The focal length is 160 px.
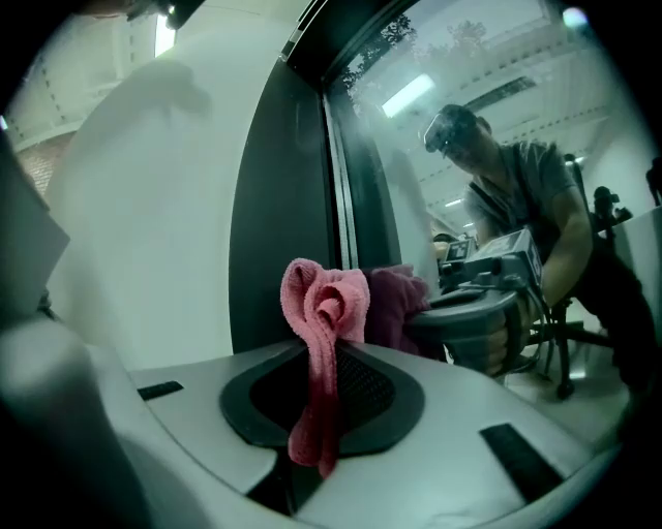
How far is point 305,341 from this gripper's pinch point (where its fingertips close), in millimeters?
16

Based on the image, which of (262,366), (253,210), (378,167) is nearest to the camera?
(262,366)

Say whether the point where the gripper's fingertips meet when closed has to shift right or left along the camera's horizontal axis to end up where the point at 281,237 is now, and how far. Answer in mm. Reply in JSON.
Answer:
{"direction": "left", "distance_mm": 31}

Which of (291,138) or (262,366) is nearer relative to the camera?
(262,366)

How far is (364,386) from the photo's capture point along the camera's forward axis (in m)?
0.069

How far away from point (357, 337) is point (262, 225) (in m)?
0.109

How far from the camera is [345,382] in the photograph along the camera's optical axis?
0.275 feet

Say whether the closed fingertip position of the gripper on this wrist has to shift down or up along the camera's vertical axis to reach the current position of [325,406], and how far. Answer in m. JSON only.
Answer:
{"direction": "down", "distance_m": 0.045}

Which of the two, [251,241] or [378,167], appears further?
[378,167]

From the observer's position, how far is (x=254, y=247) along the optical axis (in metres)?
0.110

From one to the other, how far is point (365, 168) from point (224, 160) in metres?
0.182

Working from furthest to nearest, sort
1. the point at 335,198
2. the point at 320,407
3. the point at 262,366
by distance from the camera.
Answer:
the point at 335,198 > the point at 320,407 > the point at 262,366

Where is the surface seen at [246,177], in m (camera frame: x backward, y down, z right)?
(-0.112, -0.072, -0.068)

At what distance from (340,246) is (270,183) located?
0.284 ft

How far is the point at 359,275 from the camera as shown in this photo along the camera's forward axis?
0.377 feet

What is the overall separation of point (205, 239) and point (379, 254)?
0.176 m

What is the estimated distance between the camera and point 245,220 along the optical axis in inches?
4.25

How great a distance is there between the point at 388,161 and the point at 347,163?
0.532 ft

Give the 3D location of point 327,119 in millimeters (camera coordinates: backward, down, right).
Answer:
(-178, -207, -2)

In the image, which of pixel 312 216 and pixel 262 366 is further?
pixel 312 216

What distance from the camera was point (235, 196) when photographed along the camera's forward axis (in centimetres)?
10.6

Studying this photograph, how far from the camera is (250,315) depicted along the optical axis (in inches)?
3.97

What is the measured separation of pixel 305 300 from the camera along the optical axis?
0.102 m

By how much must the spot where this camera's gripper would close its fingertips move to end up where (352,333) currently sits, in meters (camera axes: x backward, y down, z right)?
(0.007, -0.006, 0.023)

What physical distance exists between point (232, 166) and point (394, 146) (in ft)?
1.372

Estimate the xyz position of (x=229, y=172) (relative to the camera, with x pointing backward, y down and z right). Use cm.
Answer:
(-10.6, -7.6, -8.2)

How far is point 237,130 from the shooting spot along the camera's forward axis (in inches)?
4.37
